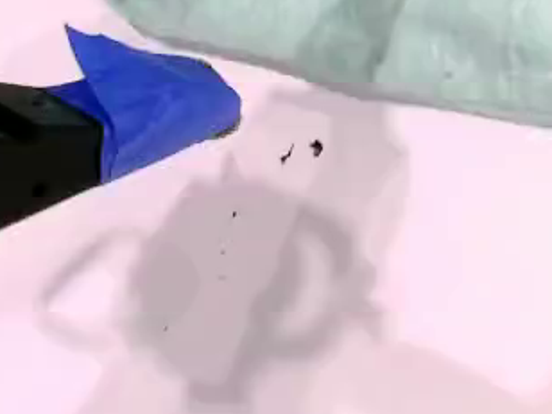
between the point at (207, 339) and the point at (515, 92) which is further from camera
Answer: The point at (207, 339).
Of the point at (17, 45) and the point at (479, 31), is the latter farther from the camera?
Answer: No.
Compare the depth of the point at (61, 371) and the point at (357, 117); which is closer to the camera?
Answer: The point at (357, 117).
